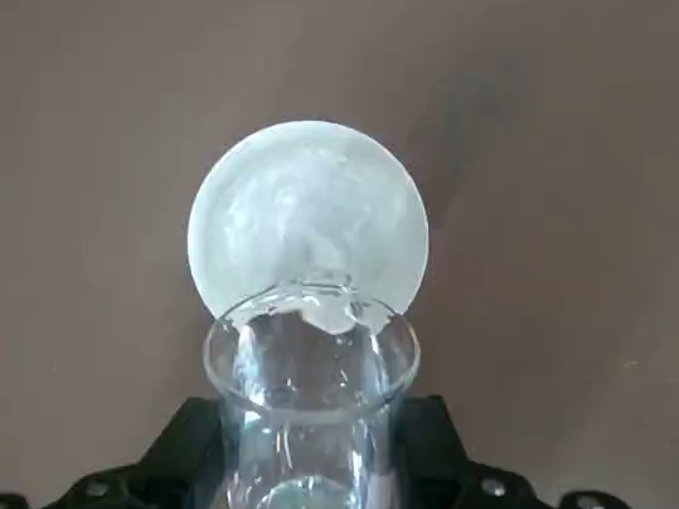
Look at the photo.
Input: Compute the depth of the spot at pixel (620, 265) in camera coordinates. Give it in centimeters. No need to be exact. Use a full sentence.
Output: The spot at pixel (620, 265) is at a depth of 31cm.
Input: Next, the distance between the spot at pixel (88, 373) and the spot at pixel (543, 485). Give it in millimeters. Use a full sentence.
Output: A string stretched from the spot at pixel (88, 373) to the spot at pixel (543, 485) would measure 295mm.
